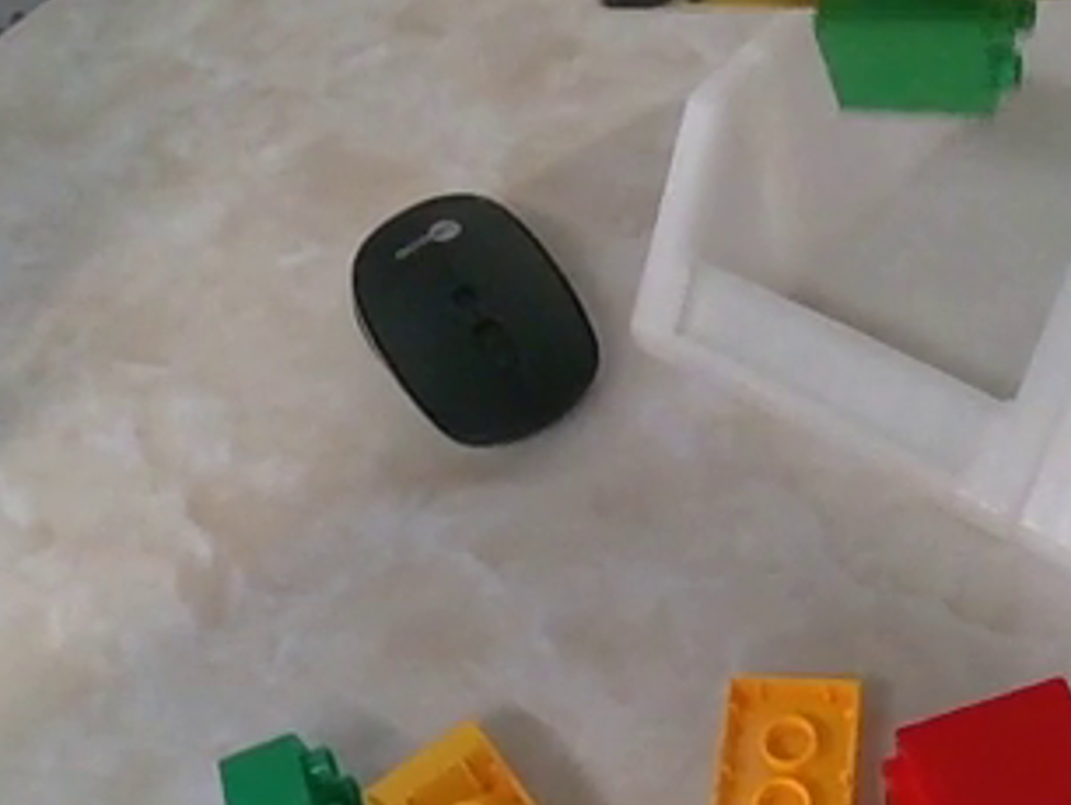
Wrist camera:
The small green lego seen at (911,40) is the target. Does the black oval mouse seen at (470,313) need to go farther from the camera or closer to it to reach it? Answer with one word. Closer.
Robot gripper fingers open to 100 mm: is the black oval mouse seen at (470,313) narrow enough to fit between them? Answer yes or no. Yes.
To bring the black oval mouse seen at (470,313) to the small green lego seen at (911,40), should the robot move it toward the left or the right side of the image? Right.
